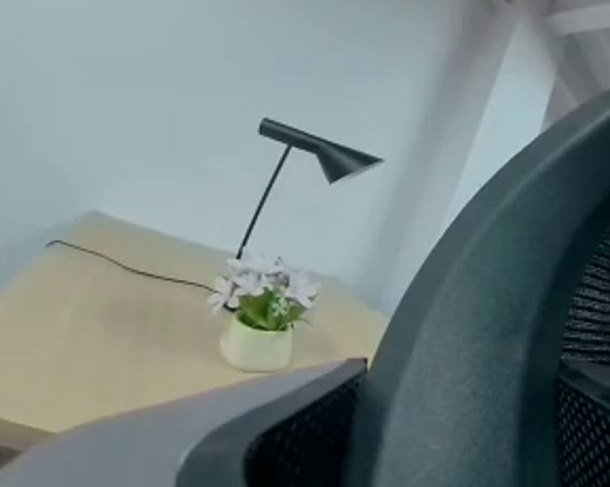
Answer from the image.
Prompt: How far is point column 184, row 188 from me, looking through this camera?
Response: 1224 millimeters

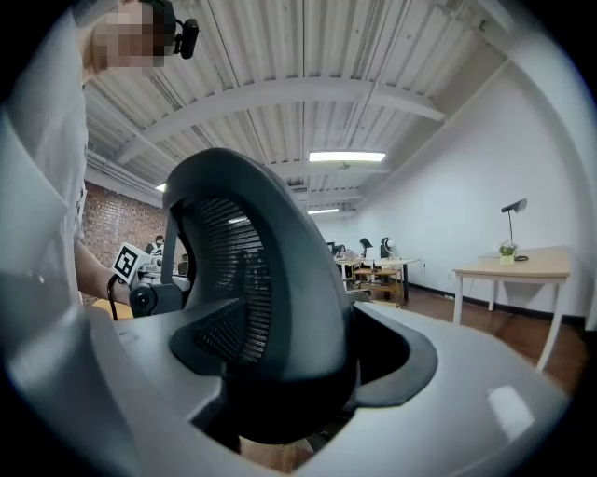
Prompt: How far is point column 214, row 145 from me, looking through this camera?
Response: 1958 millimeters

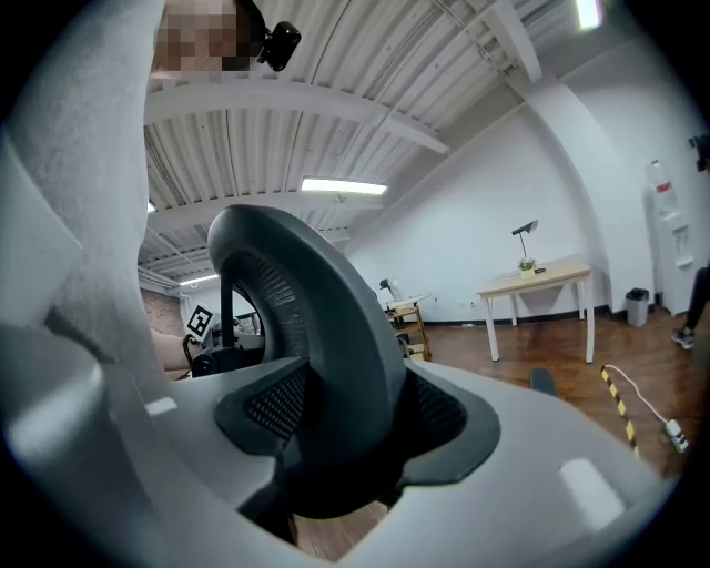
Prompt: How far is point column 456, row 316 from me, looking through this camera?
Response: 2572 millimeters

